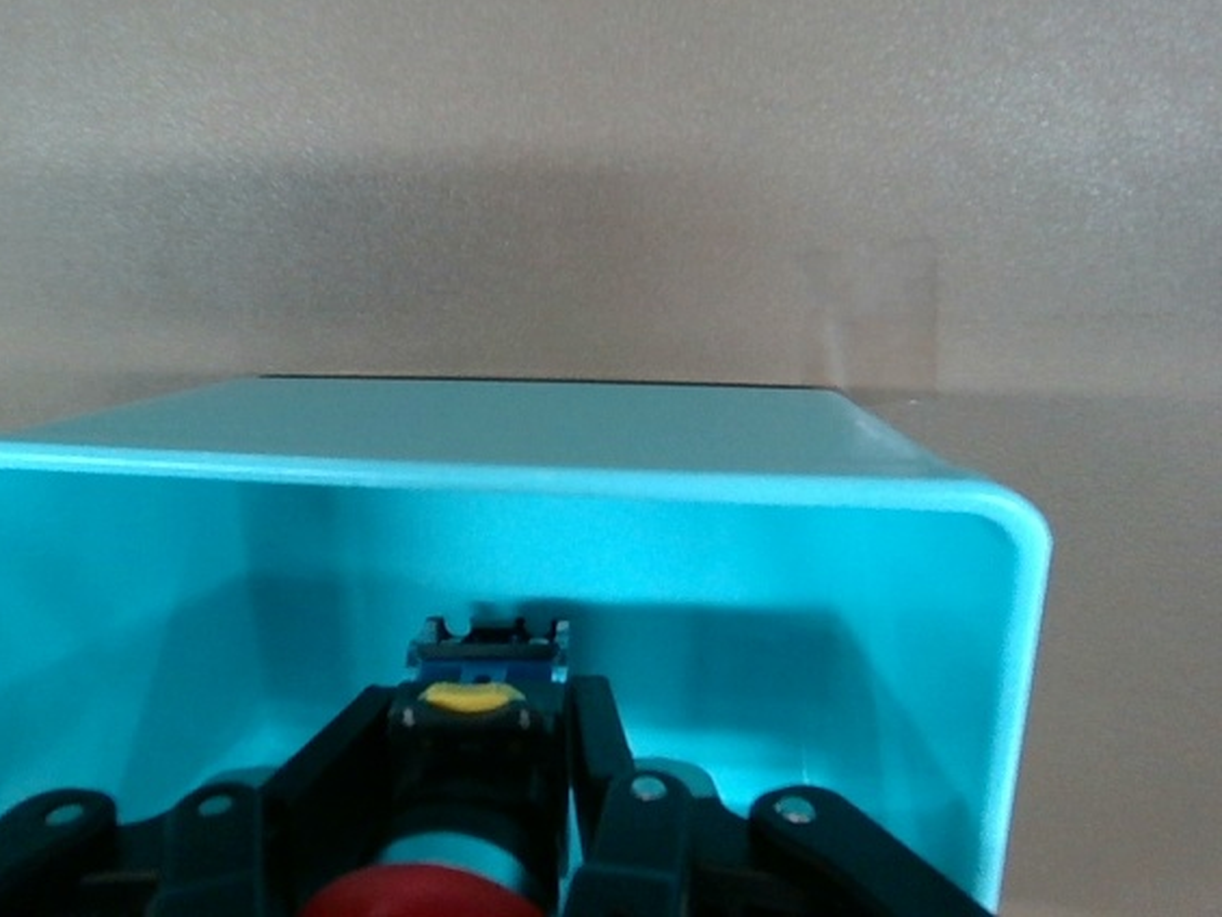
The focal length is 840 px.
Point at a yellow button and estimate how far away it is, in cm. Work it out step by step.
Position in the image: (466, 699)
Edge pixels: (422, 696), (522, 700)
Apparent size = sqrt((522 - 422)^2 + (700 - 696)^2) = 100 px
Real size ≈ 1.6 cm
Distance from the camera = focal length * real size / apparent size = 840 * 1.6 / 100 = 13.4 cm
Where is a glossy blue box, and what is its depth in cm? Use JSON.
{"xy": [156, 587], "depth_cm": 15.9}
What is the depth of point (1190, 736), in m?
0.170
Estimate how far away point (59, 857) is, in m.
0.099
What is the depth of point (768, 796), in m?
0.111
